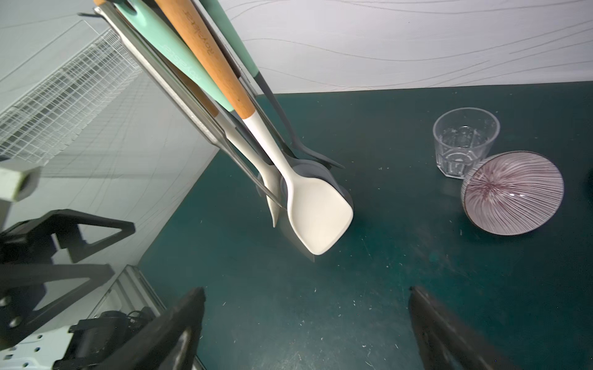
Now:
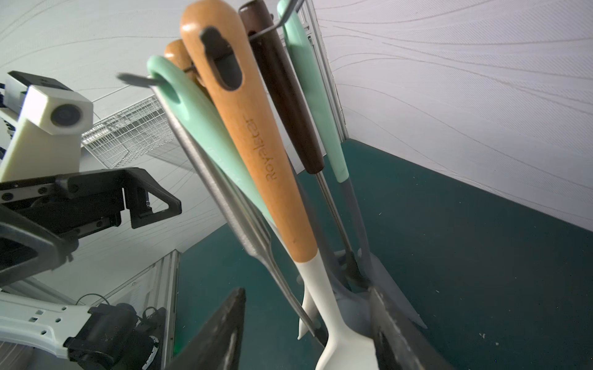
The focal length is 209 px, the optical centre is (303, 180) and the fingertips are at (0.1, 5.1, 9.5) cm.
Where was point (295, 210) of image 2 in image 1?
[232, 75]
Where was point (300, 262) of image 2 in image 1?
[247, 118]
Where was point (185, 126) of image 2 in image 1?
[142, 33]
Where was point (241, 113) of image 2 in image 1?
[180, 8]
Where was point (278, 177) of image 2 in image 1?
[214, 52]
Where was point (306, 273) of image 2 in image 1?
[255, 126]
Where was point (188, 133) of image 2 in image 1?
[144, 41]
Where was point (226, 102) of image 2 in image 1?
[169, 2]
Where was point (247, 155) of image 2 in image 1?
[191, 38]
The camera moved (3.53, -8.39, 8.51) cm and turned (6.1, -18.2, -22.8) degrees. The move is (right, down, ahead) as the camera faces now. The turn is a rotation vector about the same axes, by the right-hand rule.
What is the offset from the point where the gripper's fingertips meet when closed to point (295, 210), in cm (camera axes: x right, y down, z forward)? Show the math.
In image 1: (232, 75)
Lens distortion: small, but non-square pixels can throw off triangulation
Depth: about 11.5 cm
Right of the camera: about -0.4 cm
Down from the camera: about 1.5 cm
From the fingertips = (right, down, depth) - fingertips = (-0.4, 1.5, 11.5) - (0.1, 5.1, 9.5) = (-0.5, -3.6, 2.0) cm
Between the fingers? no
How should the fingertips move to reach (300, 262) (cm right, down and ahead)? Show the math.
In image 1: (247, 118)
Lens distortion: small, but non-square pixels can throw off triangulation
Depth: about 13.0 cm
Right of the camera: about -0.2 cm
Down from the camera: about 4.8 cm
From the fingertips = (right, down, depth) - fingertips = (-0.2, 4.8, 13.0) - (0.1, 5.1, 9.5) = (-0.3, -0.3, 3.5) cm
Between the fingers? no
